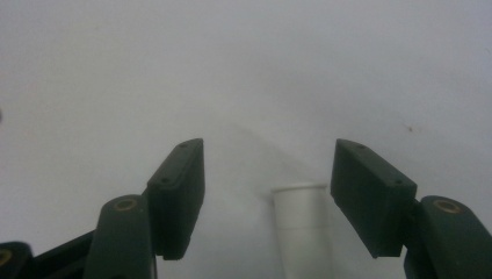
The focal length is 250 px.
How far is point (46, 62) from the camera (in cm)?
16.7
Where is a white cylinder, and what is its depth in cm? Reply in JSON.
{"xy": [299, 200], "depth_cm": 10.6}
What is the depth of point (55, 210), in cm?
13.7
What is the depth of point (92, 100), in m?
0.156
